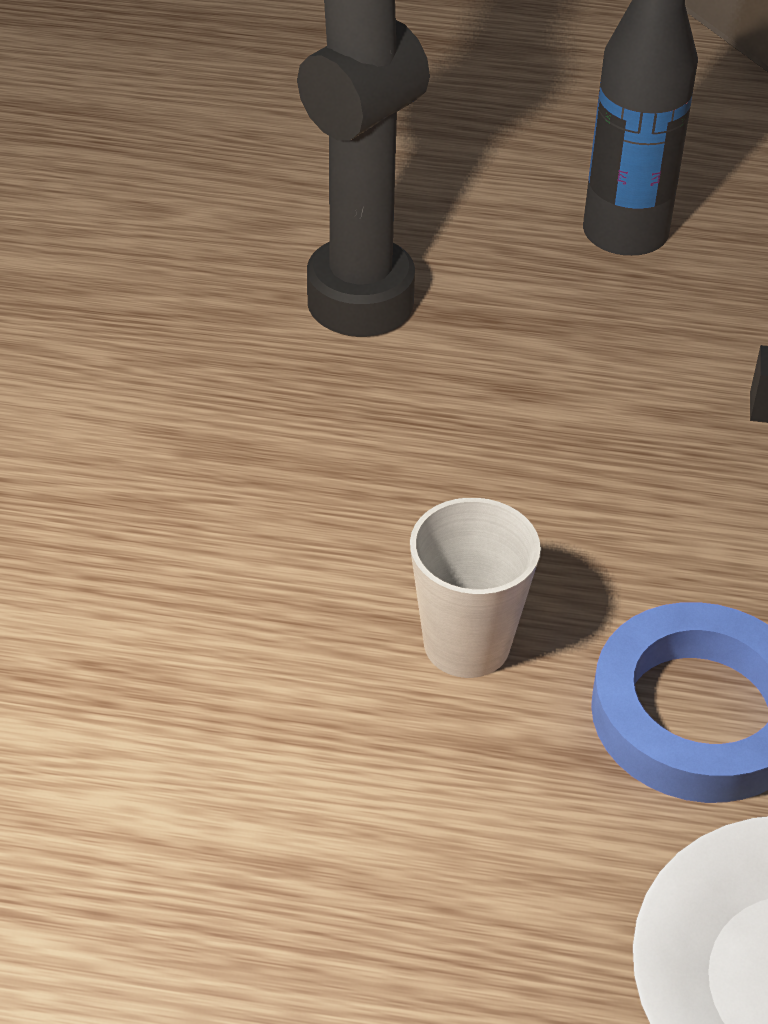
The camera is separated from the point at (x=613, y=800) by 94.8 cm.
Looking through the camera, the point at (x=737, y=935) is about 89.0 cm away.
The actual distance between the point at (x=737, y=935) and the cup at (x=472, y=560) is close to 24.5 cm.
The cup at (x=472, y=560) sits 100.6 cm from the camera.
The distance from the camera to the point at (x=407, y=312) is 119.6 cm.
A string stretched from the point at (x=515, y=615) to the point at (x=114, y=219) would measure 47.2 cm.
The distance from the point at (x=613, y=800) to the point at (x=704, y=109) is 63.4 cm.
